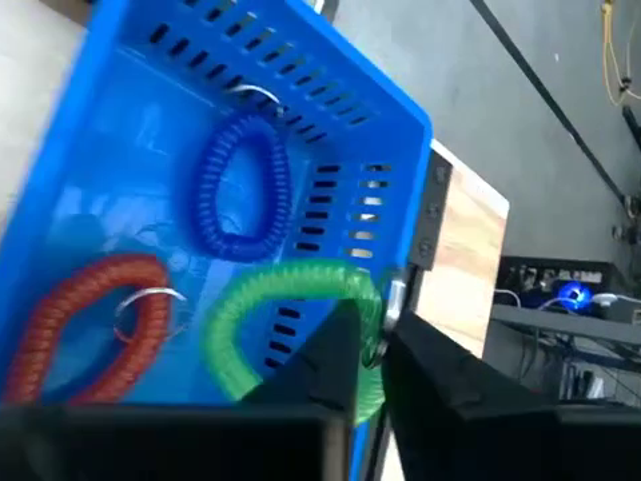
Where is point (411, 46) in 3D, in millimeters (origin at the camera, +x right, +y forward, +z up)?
(335, 1587, 711)

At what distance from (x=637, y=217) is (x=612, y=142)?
722mm

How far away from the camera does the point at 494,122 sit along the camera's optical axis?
2.006 metres

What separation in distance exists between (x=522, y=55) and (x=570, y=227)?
114.7cm

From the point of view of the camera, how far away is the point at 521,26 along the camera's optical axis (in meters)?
2.158

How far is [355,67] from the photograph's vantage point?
0.138 meters

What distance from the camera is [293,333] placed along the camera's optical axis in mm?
175

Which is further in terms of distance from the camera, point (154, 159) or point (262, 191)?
point (262, 191)

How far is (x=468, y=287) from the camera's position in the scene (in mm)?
301

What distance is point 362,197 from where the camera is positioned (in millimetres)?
173

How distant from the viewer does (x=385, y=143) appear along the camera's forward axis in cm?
16.9

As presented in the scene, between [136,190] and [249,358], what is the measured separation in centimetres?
7.8

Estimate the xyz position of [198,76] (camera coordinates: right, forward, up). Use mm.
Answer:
(-43, 154, 57)

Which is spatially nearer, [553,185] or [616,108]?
[553,185]

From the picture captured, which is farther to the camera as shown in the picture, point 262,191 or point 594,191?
point 594,191

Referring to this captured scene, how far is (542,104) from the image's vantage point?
236.4cm

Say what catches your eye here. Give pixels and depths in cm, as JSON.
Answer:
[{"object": "blue coil", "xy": [239, 174], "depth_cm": 17.1}, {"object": "red coil", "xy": [87, 328], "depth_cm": 13.7}]

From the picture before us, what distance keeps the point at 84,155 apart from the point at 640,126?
4538 mm
